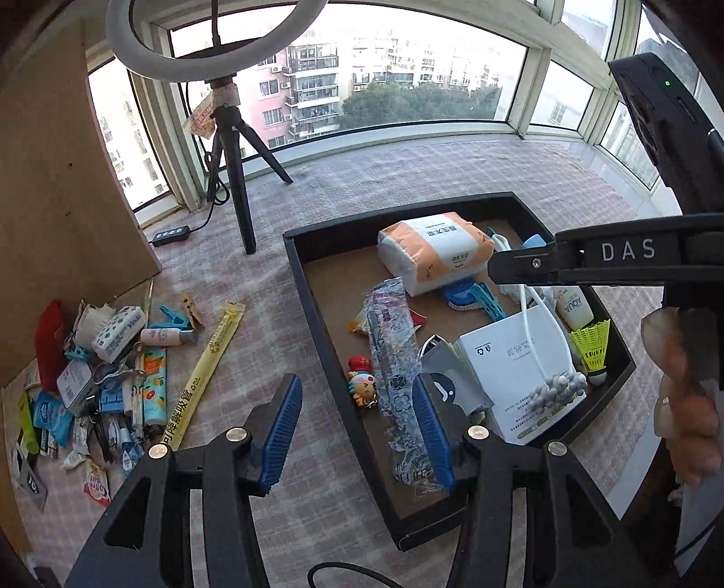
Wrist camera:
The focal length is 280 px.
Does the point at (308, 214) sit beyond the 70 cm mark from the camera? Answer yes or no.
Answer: No.
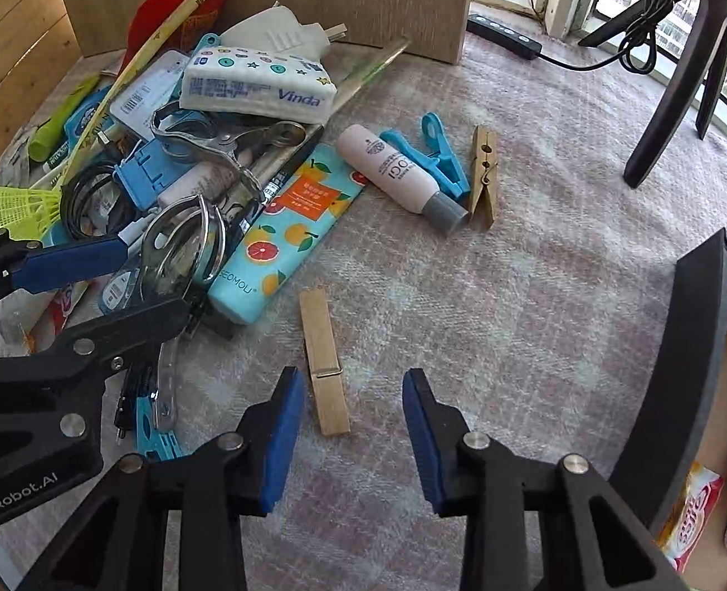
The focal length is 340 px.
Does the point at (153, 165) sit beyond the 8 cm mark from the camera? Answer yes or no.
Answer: Yes.
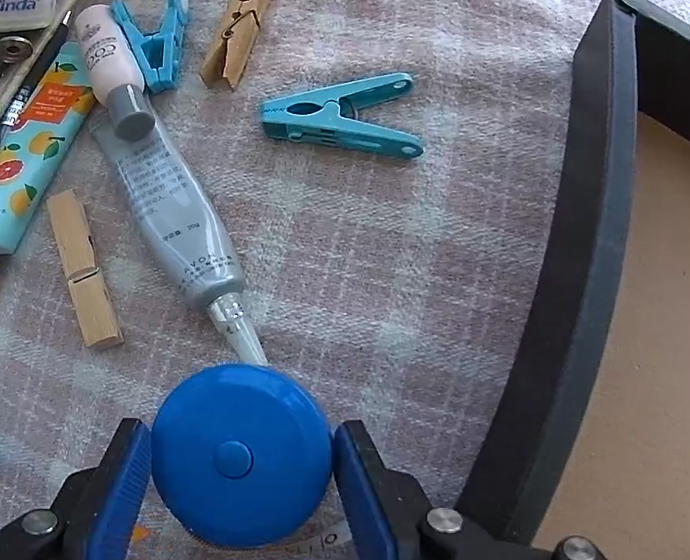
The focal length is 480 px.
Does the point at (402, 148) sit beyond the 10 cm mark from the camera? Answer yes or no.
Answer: Yes.
